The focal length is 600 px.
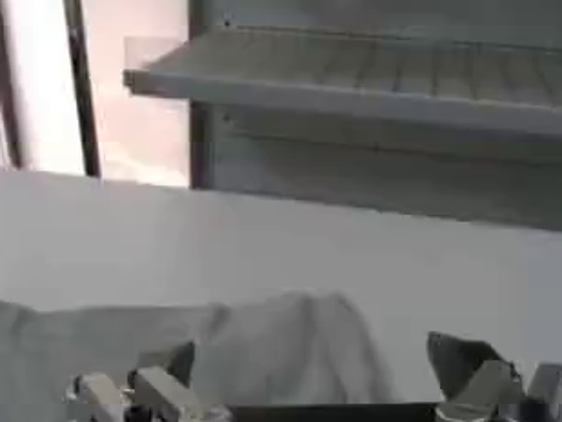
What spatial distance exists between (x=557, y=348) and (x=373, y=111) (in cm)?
64.6

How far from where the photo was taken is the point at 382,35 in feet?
3.87

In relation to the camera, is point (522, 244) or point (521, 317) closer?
point (521, 317)

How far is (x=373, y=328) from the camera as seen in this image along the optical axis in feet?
0.84

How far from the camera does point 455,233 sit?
1.108 ft

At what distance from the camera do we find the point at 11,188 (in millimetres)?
379

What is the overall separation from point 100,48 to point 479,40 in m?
0.97

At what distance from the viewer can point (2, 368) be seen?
229mm

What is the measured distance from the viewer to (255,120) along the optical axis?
50.84 inches

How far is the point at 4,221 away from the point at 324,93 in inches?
23.59

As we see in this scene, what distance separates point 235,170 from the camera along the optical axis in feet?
4.41

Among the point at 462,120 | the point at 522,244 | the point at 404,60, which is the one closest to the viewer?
the point at 522,244

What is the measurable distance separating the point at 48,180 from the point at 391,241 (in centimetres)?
22.5

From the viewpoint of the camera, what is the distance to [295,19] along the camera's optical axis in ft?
3.96

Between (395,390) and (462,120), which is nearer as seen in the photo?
(395,390)

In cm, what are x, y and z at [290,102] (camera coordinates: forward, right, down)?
(88.1, 1.4, -15.9)

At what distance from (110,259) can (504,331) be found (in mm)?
194

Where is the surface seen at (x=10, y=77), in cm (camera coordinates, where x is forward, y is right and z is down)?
(170.5, -76.7, -37.8)

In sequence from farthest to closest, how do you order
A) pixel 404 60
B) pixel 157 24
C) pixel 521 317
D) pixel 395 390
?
pixel 157 24 > pixel 404 60 > pixel 521 317 > pixel 395 390

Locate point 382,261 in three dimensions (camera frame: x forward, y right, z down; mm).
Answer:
(308, 53, 26)

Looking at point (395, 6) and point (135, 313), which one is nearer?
point (135, 313)

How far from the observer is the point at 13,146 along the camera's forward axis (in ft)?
5.89
